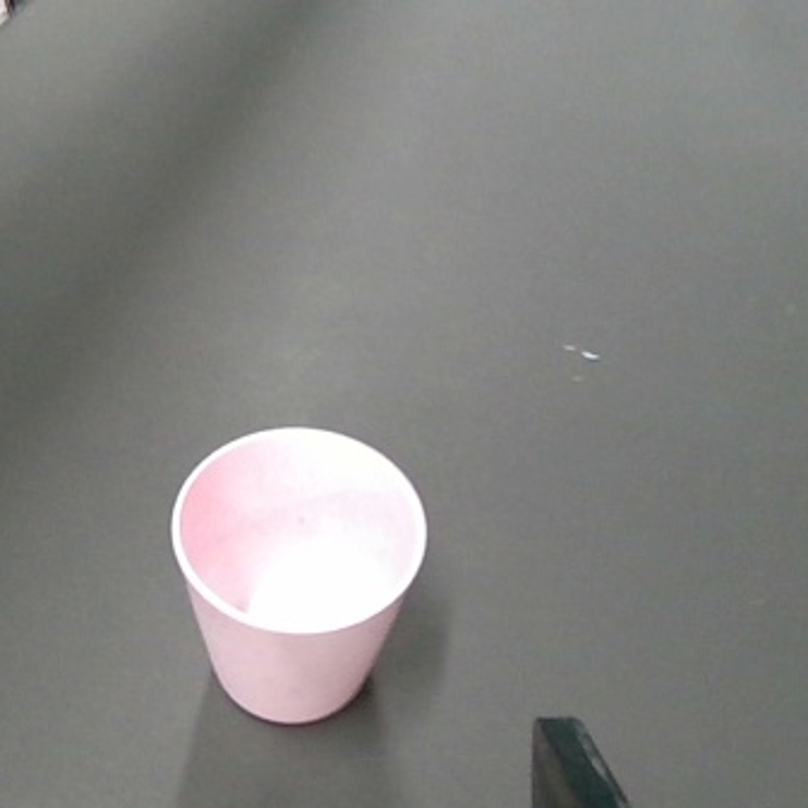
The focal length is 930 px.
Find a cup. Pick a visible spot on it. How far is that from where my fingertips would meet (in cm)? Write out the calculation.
Where the fingertips would meet: at (266, 783), depth ≈ 16.4 cm
Cup: at (298, 571), depth ≈ 34.0 cm
Forward = object depth − fingertip depth = 34.0 − 16.4 = 17.6 cm
Right of the fingertips ≈ 0.1 cm
Down from the fingertips ≈ -1.1 cm
Distance = √(forward² + right² + down²) = √(17.6² + 0.1² + (-1.1)²) = 17.6 cm
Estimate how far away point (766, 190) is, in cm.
57.2
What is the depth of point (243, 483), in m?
0.303
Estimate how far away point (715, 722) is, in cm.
32.9
